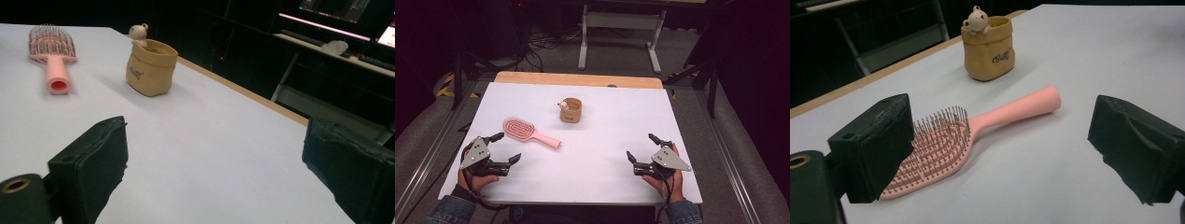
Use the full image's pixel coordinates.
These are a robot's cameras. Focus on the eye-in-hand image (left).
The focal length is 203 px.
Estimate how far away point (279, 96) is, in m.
1.69
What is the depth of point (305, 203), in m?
0.23
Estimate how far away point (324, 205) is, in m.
0.24
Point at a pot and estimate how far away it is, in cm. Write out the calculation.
Pixel: (150, 67)
Edge pixels: (128, 59), (175, 61)
Size in pixels = sqrt((175 - 128)^2 + (61 - 59)^2) = 47 px
True size: about 8.1 cm
Distance from the camera = focal length * true size / size in pixels = 203 * 8.1 / 47 = 35.0 cm
